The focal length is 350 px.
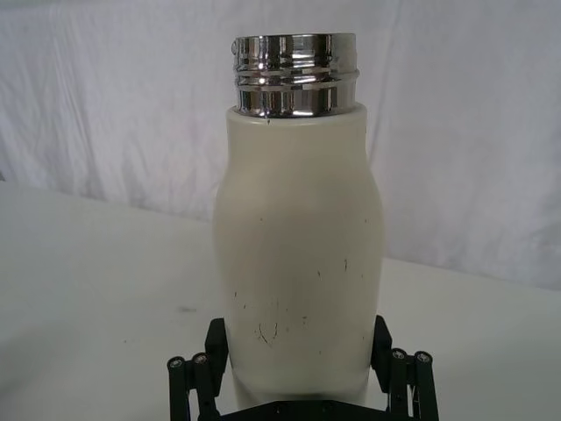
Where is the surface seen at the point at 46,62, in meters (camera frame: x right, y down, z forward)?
(-0.414, -0.268, 0.597)

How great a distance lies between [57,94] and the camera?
0.617m

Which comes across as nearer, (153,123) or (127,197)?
(153,123)

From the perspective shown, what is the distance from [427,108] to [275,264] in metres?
0.332

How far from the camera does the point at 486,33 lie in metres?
0.330

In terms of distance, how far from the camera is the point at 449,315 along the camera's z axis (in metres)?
0.315

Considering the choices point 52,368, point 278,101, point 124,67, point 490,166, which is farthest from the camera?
point 124,67

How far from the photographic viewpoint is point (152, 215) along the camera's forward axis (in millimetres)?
530

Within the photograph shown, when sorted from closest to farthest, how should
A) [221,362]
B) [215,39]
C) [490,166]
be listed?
1. [221,362]
2. [490,166]
3. [215,39]

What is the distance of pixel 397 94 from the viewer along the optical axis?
0.383 m

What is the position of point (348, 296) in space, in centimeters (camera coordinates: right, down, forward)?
(2.5, 3.0, 13.0)

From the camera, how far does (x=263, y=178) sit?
0.112 meters

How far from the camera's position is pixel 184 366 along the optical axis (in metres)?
0.148

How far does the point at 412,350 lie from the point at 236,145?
0.797ft

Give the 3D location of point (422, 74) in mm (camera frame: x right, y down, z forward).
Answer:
(149, -150, 365)

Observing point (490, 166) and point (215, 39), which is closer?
point (490, 166)

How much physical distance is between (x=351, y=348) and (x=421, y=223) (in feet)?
1.078

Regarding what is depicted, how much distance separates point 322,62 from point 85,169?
2.271 ft

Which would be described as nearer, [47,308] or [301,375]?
[301,375]

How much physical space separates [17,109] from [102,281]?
526 mm

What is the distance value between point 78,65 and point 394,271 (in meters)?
0.589

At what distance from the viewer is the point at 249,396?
0.151 metres

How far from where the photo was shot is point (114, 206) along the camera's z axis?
56.6 centimetres
